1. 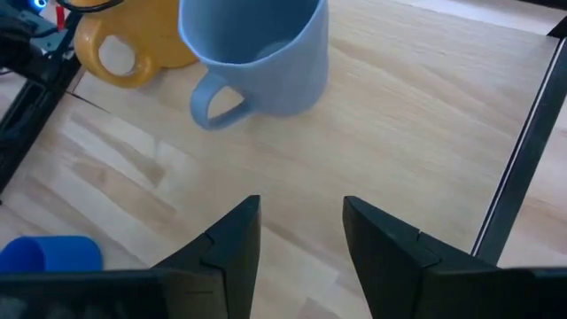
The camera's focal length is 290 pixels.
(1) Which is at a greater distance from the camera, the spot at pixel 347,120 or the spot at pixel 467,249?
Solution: The spot at pixel 347,120
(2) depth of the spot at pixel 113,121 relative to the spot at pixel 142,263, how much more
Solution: ~7.4 cm
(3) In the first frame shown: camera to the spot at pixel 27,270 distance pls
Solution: ~38.1 cm
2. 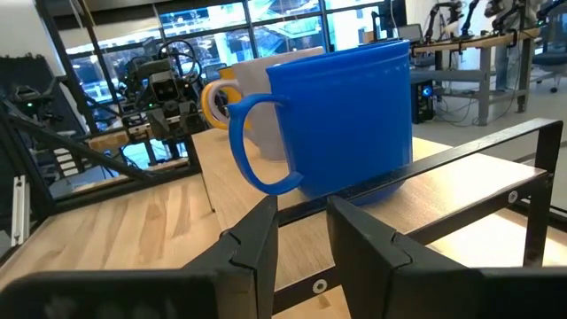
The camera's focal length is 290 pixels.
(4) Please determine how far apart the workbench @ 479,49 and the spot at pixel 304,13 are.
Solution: ~264.1 cm
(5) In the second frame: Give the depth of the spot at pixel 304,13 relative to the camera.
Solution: ~462.1 cm
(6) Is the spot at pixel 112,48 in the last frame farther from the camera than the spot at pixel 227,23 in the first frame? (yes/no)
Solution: Yes
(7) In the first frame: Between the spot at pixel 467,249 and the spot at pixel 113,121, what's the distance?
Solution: ~51.8 cm
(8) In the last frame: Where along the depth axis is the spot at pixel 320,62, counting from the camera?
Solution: ~15.3 cm
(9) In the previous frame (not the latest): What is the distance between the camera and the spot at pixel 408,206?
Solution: ~20.7 cm
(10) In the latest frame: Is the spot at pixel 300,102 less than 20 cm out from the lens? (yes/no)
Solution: Yes
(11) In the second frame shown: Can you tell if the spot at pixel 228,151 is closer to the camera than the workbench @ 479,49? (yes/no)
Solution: Yes
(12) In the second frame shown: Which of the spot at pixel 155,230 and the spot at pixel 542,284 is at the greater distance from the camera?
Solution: The spot at pixel 155,230
